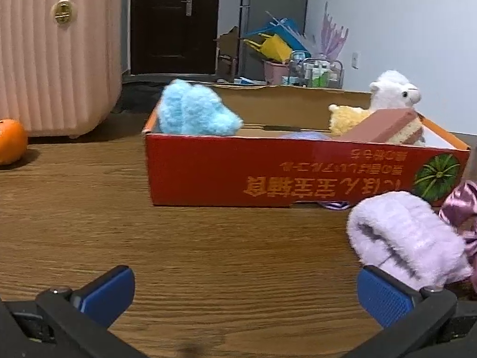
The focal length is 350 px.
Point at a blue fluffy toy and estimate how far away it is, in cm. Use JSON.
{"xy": [190, 109], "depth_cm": 28.6}
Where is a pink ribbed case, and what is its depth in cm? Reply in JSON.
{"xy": [5, 56], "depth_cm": 35.9}
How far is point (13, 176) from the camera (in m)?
0.343
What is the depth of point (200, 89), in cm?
28.7
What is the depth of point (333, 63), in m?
1.901
